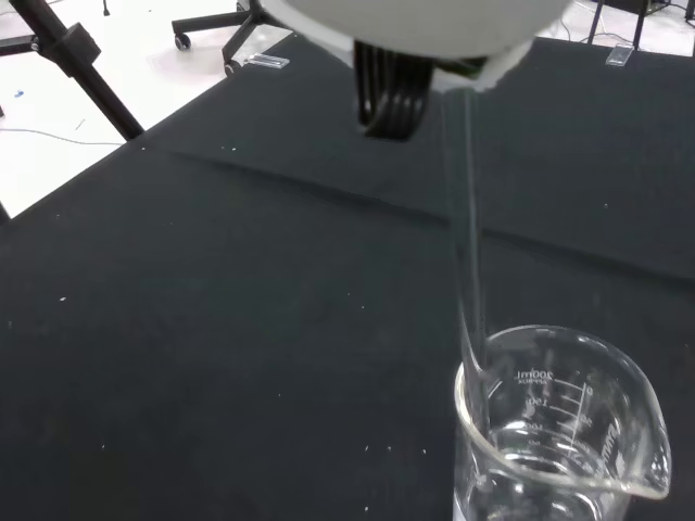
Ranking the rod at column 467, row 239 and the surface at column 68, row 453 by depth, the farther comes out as the rod at column 467, row 239.
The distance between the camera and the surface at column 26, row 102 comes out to 223.5 centimetres.
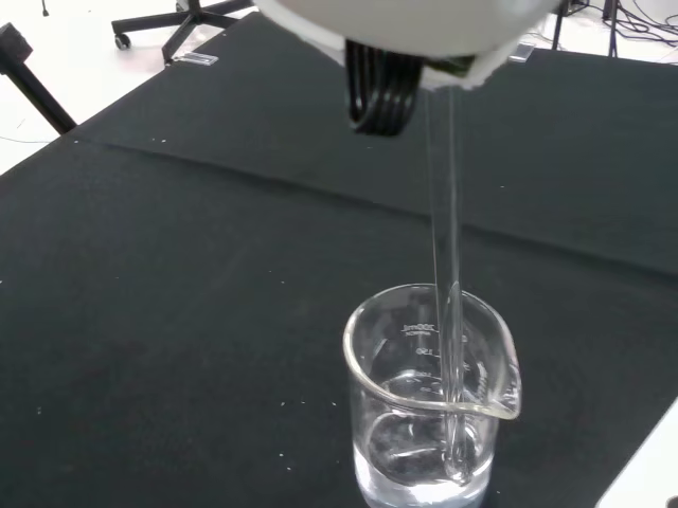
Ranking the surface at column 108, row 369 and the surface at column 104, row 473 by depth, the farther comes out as the surface at column 108, row 369.
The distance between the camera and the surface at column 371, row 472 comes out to 29.0 centimetres.
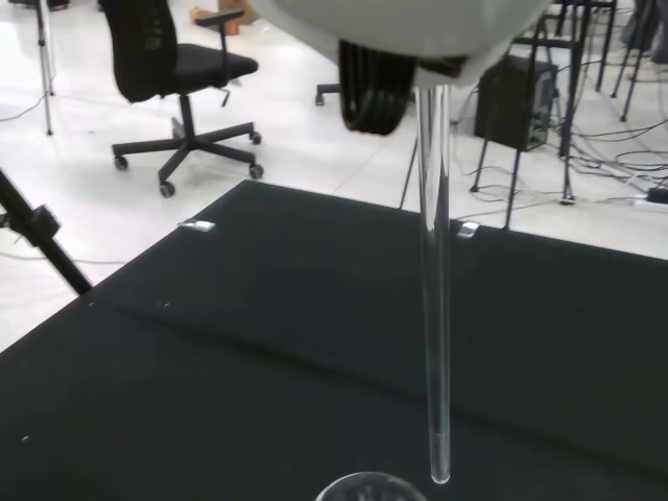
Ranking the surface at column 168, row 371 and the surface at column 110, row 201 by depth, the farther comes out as the surface at column 110, row 201.
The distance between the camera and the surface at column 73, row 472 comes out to 49.8 centimetres.
